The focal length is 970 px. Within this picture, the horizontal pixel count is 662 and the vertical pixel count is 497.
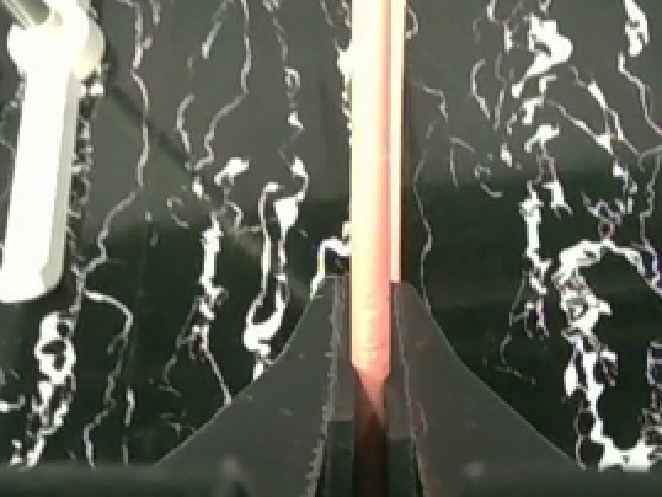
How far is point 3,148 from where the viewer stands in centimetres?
65.4

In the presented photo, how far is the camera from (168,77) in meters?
0.640

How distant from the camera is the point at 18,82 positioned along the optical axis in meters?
0.673

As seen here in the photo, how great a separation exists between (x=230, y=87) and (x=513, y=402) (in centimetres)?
27.3

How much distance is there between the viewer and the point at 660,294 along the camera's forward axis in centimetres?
50.3

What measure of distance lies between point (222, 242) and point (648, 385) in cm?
25.6

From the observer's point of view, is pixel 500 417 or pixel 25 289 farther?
pixel 25 289

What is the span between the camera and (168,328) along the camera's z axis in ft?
1.873

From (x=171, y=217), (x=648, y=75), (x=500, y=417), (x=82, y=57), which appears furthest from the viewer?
(x=82, y=57)

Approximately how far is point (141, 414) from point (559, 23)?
339 mm

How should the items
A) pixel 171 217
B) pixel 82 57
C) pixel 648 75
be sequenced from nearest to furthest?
1. pixel 648 75
2. pixel 171 217
3. pixel 82 57

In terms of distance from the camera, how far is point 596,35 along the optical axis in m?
0.569

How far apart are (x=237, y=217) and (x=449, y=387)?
49.4 centimetres

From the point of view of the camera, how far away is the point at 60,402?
1.874 feet

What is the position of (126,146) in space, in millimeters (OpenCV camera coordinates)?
(-132, -67, 628)

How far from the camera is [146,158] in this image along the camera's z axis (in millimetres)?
620

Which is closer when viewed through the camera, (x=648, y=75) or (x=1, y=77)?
(x=648, y=75)

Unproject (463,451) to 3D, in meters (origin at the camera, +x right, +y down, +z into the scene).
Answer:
(0.011, 0.017, 0.083)

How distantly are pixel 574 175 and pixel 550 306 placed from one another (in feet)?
0.257

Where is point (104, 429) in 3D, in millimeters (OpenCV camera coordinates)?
(-127, 101, 558)

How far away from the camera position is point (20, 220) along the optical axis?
604 mm

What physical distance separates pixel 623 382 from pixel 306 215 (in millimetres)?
204

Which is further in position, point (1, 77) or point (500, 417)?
point (1, 77)
